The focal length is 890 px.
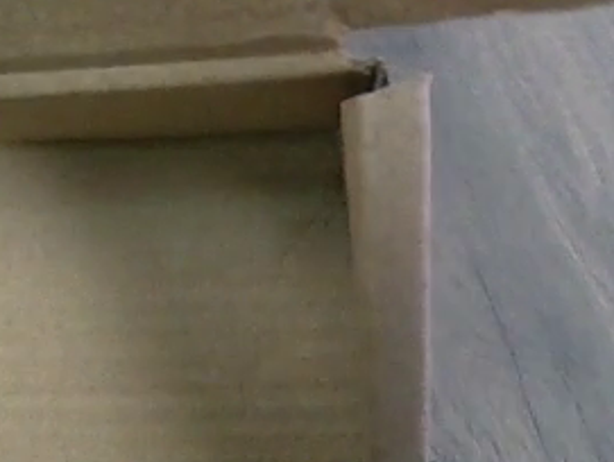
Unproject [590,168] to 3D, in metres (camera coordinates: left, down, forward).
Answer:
(-0.116, -0.025, 0.352)

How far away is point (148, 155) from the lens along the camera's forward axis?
12.2cm

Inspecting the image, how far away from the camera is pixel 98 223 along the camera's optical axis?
12.5 cm

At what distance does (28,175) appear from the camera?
0.412 feet

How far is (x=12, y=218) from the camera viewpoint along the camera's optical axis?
127 millimetres

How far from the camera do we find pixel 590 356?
1.044ft

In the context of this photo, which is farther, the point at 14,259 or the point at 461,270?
the point at 461,270

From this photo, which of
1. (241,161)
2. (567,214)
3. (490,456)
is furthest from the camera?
(567,214)

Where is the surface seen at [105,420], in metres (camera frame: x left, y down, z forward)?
(0.028, 0.026, 0.127)

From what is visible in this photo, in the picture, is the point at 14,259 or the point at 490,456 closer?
the point at 14,259

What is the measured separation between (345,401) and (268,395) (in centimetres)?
1.1

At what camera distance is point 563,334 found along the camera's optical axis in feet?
1.032

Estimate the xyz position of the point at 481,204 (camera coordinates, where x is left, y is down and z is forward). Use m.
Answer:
(-0.062, -0.009, 0.311)

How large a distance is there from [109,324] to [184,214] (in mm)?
19

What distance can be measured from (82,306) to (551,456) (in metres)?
0.211

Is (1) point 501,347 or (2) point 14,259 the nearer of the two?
(2) point 14,259

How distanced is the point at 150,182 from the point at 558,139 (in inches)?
10.11

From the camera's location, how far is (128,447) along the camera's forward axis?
0.126 meters

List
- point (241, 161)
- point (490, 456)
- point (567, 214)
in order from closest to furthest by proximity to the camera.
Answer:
point (241, 161)
point (490, 456)
point (567, 214)

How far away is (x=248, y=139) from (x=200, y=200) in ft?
0.035

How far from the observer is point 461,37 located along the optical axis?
0.332 meters

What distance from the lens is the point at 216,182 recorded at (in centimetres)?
12.1

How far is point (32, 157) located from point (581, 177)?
0.266m
